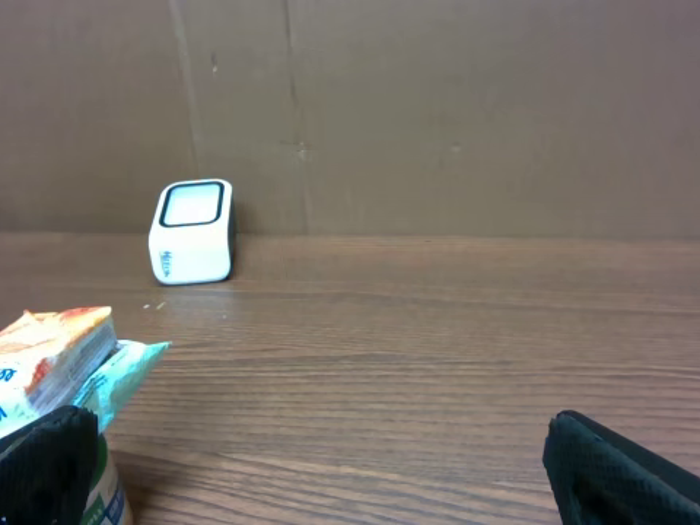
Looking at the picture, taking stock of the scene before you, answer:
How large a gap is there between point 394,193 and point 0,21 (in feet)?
1.88

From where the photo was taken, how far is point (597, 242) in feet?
1.94

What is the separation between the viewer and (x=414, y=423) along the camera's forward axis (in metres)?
0.34

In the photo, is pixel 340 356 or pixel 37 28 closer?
pixel 340 356

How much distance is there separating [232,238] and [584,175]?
427mm

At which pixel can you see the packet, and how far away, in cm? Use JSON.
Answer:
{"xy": [21, 381], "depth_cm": 18.7}

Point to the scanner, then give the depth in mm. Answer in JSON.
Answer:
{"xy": [194, 231], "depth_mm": 524}

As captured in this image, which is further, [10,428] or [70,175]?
[70,175]

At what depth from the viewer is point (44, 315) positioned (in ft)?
0.78

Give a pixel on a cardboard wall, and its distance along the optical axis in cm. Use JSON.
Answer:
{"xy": [445, 101], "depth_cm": 55.6}

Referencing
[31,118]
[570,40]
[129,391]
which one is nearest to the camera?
[129,391]

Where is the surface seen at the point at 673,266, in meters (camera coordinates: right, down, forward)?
(0.349, 0.004, 0.530)

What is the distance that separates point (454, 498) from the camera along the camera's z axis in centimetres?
28.5

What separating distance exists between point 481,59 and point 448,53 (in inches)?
1.47

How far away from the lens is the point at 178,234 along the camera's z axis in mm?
521

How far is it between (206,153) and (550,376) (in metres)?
0.49

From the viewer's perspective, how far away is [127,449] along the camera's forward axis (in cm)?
32.3

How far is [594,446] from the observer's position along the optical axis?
81 millimetres

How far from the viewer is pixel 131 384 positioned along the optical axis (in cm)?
24.5

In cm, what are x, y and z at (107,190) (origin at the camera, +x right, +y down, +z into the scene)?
(-36.2, -10.8, 68.2)
